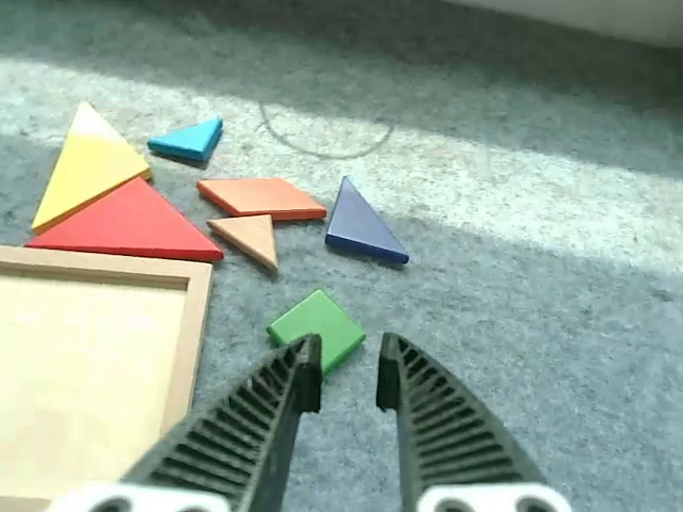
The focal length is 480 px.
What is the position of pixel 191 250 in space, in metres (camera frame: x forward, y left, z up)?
(0.251, 0.085, 0.003)

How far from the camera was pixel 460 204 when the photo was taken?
0.31 metres

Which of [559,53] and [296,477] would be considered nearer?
[296,477]

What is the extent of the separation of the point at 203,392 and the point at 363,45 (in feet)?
0.95

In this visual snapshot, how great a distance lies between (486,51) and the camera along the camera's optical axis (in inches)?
15.84

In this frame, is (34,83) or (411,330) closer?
(411,330)

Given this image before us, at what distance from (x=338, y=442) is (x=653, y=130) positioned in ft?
1.13

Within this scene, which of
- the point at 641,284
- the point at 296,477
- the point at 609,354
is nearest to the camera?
the point at 296,477

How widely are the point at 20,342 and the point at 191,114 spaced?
0.17 metres

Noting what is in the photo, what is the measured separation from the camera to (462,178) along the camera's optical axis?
0.32 metres

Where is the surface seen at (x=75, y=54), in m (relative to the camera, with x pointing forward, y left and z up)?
(0.328, 0.190, 0.137)

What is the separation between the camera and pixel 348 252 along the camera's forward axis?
0.28m

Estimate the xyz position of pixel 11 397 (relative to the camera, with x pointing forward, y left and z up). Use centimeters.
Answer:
(20.8, 14.9, -6.1)

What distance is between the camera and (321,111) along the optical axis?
334 mm

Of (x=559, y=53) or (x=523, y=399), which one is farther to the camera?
(x=559, y=53)

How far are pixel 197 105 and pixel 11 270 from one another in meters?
0.15

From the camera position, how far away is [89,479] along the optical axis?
19.7cm

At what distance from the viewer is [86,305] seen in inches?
9.22

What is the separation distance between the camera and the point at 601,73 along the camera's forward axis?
41.2cm

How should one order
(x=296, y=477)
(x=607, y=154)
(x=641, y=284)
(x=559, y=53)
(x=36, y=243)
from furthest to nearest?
(x=559, y=53), (x=607, y=154), (x=641, y=284), (x=36, y=243), (x=296, y=477)

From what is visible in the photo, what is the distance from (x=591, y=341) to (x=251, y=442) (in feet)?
0.78

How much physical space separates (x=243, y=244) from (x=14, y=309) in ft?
0.36

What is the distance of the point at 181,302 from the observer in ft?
0.79
